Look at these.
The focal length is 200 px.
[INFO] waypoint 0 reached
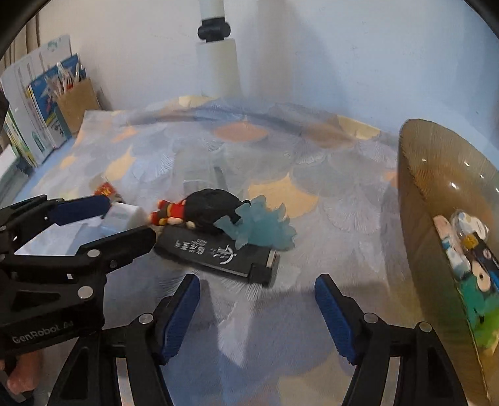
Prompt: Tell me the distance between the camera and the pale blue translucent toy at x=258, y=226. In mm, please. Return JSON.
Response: {"answer_mm": 121}

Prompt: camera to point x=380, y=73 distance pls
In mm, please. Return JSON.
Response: {"answer_mm": 188}

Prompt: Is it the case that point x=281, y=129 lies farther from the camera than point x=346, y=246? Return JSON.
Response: {"answer": true}

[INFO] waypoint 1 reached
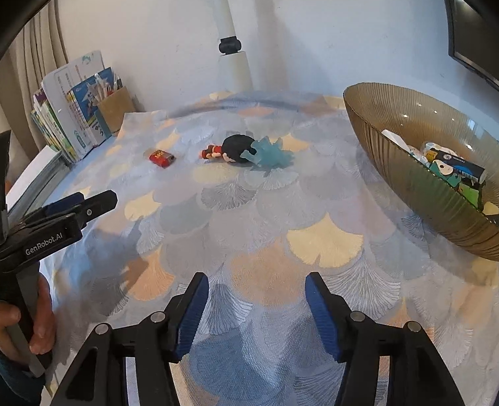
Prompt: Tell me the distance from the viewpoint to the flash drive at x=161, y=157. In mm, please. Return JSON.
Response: {"answer_mm": 254}

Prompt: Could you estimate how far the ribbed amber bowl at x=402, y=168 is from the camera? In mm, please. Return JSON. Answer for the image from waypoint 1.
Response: {"answer_mm": 92}

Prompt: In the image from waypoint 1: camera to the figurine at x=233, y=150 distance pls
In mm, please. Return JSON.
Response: {"answer_mm": 206}

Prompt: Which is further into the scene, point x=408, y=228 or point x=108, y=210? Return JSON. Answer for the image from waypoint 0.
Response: {"answer": "point x=108, y=210"}

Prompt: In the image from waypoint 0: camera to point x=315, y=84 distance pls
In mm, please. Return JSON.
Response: {"answer_mm": 240}

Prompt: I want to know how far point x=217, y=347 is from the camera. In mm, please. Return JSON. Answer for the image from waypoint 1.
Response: {"answer_mm": 99}

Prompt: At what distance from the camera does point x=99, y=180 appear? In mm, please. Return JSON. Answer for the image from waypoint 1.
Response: {"answer_mm": 288}

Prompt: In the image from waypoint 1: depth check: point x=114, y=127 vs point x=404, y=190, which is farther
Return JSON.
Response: {"answer": "point x=114, y=127"}

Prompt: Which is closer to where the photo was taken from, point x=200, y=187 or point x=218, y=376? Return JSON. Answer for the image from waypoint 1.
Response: {"answer": "point x=218, y=376"}

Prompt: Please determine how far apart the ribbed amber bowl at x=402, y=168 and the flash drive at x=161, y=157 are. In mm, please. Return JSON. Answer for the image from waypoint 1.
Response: {"answer_mm": 265}

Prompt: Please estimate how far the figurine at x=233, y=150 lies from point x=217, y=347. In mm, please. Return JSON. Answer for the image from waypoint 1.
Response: {"answer_mm": 176}

